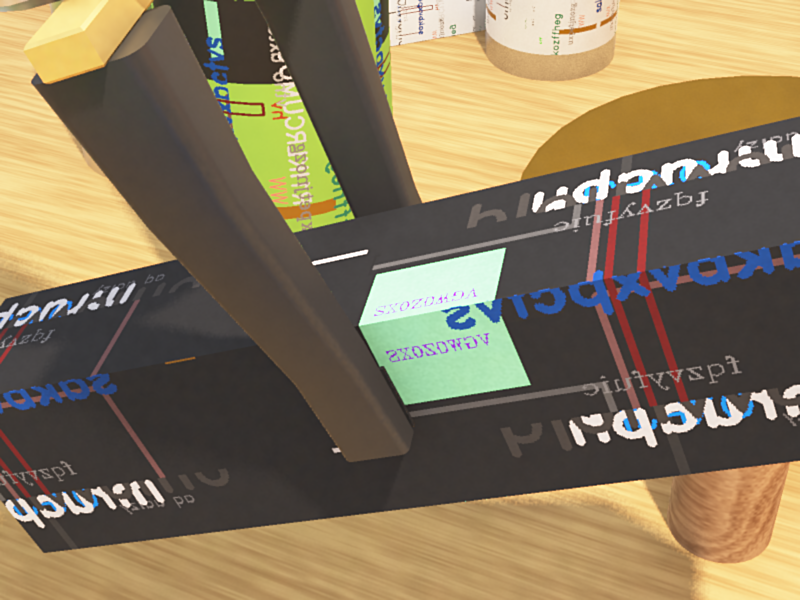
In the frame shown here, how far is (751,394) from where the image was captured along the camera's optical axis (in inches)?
7.98

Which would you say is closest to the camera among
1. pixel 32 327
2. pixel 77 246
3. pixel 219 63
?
pixel 32 327

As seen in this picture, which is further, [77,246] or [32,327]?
[77,246]

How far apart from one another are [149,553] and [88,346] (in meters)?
0.15

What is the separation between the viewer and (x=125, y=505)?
25.7 centimetres

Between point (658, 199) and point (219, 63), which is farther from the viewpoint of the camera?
point (219, 63)

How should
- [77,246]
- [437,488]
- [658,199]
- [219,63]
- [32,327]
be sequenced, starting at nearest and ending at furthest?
[658,199] < [437,488] < [32,327] < [219,63] < [77,246]

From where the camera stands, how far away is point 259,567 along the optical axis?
0.37 metres

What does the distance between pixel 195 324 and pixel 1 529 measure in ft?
0.61

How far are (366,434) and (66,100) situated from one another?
0.09 m

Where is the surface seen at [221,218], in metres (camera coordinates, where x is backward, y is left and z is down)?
(-0.173, 0.026, -0.012)

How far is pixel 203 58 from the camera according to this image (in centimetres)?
35.7

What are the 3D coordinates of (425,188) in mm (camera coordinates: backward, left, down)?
(-535, -12, -51)

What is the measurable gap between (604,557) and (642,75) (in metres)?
0.32

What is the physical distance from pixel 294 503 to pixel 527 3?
40.2 cm

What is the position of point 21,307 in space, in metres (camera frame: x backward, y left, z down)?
(-0.271, 0.087, 0.002)

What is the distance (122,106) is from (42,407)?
10.2 cm

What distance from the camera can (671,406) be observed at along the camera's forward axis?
208 millimetres

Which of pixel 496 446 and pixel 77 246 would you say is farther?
pixel 77 246

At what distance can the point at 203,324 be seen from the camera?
23.3 centimetres

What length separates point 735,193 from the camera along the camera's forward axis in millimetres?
199

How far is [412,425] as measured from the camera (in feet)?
0.73

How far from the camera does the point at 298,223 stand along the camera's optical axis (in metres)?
0.39
